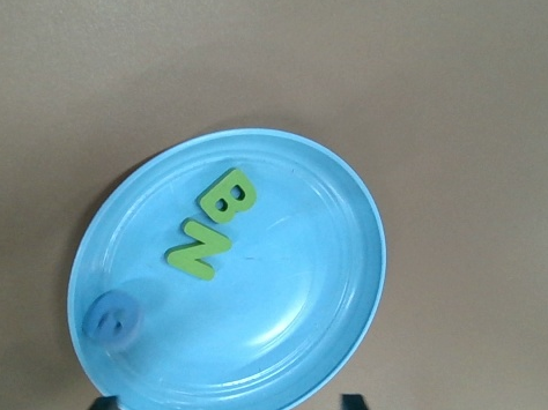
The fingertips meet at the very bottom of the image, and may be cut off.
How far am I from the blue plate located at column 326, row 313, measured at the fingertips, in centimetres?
about 16.0 cm
